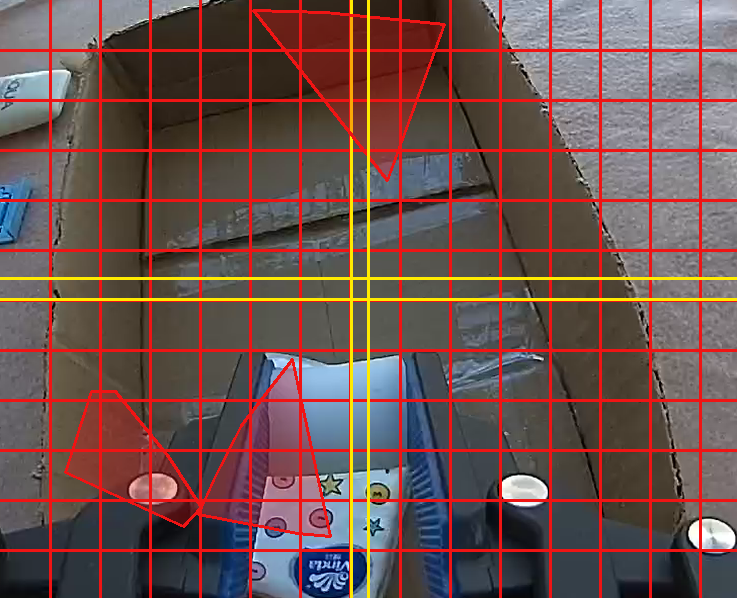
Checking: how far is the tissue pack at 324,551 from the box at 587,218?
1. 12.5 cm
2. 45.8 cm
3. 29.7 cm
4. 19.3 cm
1
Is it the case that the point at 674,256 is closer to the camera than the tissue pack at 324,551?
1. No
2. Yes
1
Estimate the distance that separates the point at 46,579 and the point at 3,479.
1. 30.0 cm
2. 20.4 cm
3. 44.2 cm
2
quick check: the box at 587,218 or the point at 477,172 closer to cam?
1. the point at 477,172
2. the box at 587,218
2
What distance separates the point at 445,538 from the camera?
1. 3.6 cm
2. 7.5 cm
2
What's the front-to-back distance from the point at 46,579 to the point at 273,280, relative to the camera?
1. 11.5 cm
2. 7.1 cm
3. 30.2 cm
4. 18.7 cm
4
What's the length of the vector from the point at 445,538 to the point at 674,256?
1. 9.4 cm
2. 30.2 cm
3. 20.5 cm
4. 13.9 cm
3
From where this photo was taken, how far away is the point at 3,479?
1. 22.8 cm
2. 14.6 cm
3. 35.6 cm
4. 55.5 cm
1
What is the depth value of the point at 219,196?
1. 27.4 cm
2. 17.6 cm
1
